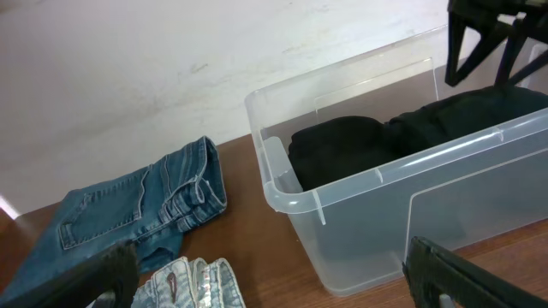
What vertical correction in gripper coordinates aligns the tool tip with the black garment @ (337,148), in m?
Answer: You'd move 0.086 m down.
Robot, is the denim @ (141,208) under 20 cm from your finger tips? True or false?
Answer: false
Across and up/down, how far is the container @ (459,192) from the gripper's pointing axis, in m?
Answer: Shift 0.139 m right and 0.045 m down.
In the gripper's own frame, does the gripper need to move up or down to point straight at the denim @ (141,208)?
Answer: The gripper should go down.
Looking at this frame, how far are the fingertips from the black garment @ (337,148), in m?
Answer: Roughly 0.297 m.
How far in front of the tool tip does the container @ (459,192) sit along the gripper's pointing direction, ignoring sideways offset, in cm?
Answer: Around 10.4 cm forward.
